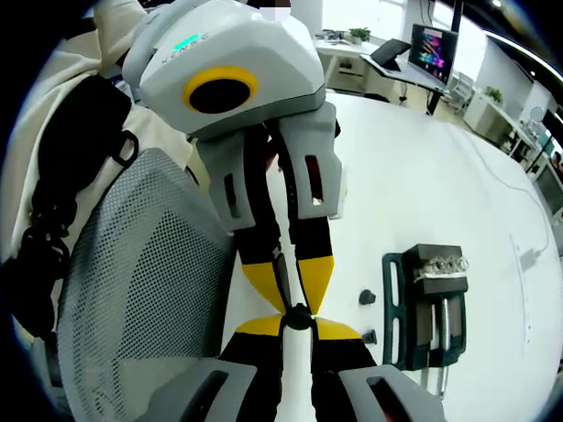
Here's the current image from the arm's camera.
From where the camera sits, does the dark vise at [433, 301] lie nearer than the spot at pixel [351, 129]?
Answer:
Yes.
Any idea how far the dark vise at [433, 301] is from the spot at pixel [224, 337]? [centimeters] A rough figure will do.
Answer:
24
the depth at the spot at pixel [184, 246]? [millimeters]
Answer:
201
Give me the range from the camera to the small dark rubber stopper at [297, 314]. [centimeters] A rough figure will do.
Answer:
11
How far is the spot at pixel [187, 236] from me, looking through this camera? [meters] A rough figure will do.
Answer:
0.21
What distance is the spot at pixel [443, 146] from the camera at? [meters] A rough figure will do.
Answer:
0.36
